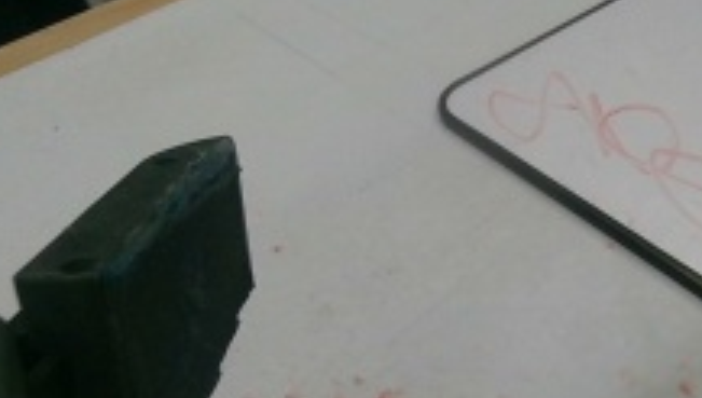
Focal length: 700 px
Which would the camera see as farther away: the surface at (548, 166) or the surface at (276, 147)? The surface at (276, 147).
Which would the camera see as farther away: the surface at (405, 234) or the surface at (186, 250)? The surface at (405, 234).
Which would the camera see as farther away: the surface at (143, 263) or the surface at (409, 150)? The surface at (409, 150).
Find the distance between the surface at (603, 114) and the camera. 246 mm.
